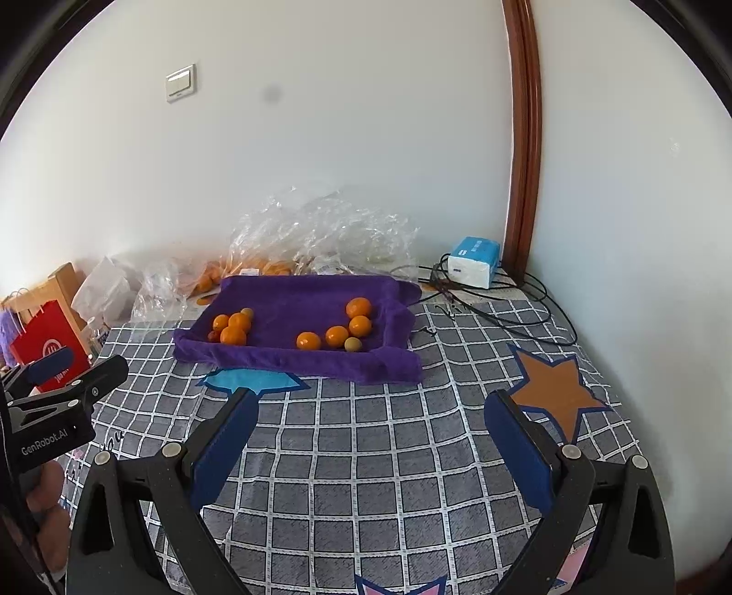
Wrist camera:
- nearest pick (point (x=473, y=473), the small greenish fruit seen at (x=352, y=344)): Point (x=473, y=473).
- the purple cloth-lined tray seen at (x=293, y=297) distance from viewpoint: 52.5 centimeters.
- sensor-to-point (x=187, y=237) distance: 61.0 centimeters.
- depth reading for point (x=284, y=392): 34.9 centimeters.
